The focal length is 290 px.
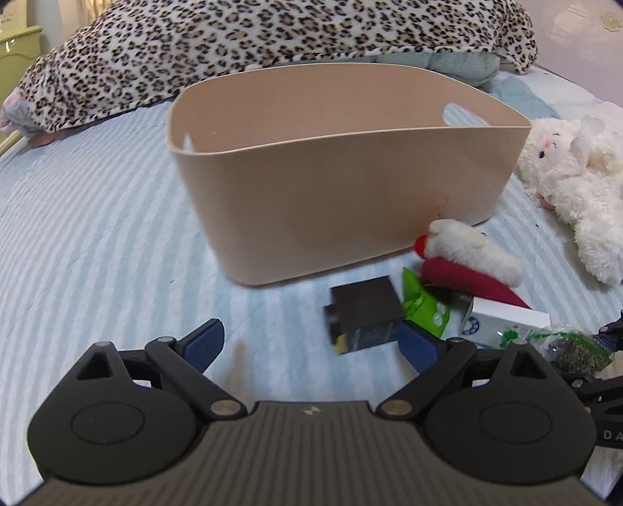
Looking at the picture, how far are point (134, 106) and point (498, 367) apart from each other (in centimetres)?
72.6

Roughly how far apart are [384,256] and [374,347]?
0.260 ft

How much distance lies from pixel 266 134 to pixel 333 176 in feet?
0.643

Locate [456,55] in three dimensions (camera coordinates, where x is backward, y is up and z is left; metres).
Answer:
(-0.516, 0.479, -0.349)

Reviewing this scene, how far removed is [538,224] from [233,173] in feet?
1.025

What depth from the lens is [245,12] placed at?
1.357 ft

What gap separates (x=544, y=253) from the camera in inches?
8.70

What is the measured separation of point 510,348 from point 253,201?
13.2 cm

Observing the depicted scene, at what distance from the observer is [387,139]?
13.5 centimetres

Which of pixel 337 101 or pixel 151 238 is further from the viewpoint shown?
pixel 337 101

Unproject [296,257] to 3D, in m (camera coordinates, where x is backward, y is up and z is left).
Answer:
(-0.189, -0.003, 0.011)

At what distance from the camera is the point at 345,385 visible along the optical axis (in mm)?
157

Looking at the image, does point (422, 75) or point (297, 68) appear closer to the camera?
point (297, 68)

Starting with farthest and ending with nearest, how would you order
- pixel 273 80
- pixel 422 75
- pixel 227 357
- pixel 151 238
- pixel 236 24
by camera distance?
pixel 236 24, pixel 422 75, pixel 273 80, pixel 151 238, pixel 227 357

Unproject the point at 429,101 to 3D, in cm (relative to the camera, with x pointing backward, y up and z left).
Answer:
(-30.5, 18.9, -14.5)

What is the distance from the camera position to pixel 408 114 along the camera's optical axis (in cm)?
33.3

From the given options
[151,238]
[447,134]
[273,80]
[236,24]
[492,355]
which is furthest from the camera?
[236,24]

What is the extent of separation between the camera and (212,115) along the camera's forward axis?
0.859 ft

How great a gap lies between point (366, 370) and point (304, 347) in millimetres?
41

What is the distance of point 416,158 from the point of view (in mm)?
151

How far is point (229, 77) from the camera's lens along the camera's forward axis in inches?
9.76

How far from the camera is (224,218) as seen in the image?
6.00 inches

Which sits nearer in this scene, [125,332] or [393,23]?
[125,332]
